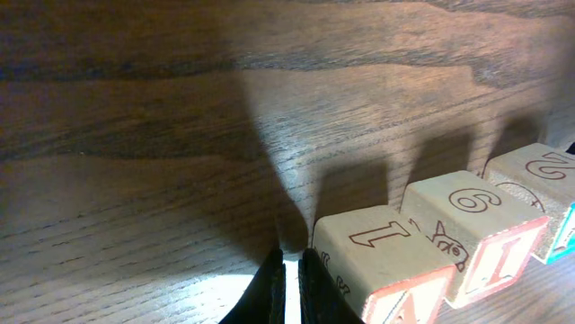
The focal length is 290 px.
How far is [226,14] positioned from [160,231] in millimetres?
54

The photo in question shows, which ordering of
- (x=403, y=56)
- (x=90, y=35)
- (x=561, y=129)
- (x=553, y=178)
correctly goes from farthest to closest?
(x=561, y=129), (x=553, y=178), (x=403, y=56), (x=90, y=35)

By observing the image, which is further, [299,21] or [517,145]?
[517,145]

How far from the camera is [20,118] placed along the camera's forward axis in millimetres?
54

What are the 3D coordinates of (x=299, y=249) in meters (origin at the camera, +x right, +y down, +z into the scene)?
(0.003, 0.029, 0.097)

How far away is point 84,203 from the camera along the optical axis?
65 millimetres

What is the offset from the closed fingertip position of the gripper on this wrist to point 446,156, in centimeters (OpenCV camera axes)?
(5.7, -3.6, 0.9)

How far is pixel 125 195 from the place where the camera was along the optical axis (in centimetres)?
6.8

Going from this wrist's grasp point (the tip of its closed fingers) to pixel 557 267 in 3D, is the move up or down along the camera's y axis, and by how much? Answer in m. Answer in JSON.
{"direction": "down", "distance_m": 0.040}

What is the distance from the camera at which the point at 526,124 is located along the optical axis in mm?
115

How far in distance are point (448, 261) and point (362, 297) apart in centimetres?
2.7

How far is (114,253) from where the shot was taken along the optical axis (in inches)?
2.86

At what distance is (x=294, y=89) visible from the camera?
0.235ft

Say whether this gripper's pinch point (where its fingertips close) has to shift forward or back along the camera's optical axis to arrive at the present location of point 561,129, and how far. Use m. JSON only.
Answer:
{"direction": "forward", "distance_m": 0.030}

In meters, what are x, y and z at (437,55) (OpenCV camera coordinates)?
(0.042, -0.031, 0.083)

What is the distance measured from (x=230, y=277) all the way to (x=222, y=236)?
17 mm

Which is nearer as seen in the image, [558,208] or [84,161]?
[84,161]

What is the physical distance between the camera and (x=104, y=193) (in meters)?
0.066

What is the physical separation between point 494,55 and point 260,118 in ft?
0.258

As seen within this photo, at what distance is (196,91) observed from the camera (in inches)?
2.50

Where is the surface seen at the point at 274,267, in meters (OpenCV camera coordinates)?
(-0.004, 0.029, 0.081)

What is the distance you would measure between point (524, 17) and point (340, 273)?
0.315ft

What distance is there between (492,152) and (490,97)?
2.6 cm

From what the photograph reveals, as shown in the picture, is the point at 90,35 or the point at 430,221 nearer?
the point at 90,35

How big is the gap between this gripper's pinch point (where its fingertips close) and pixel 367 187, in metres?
0.037

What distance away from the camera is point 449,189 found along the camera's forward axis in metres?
0.099

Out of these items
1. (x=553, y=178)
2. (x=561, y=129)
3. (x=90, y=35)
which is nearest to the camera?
(x=90, y=35)
